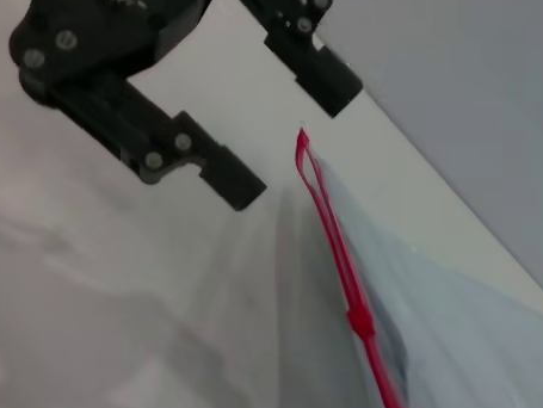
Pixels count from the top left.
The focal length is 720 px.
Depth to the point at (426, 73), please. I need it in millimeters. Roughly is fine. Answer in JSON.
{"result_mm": 527}
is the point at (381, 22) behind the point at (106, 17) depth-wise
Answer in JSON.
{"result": true}
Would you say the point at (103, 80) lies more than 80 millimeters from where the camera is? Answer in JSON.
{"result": true}
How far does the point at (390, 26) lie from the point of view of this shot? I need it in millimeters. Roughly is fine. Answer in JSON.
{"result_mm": 546}
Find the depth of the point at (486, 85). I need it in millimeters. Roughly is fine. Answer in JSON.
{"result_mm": 490}
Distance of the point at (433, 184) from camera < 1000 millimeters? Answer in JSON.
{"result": true}
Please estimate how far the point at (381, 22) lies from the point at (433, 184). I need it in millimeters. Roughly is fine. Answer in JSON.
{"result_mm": 134}
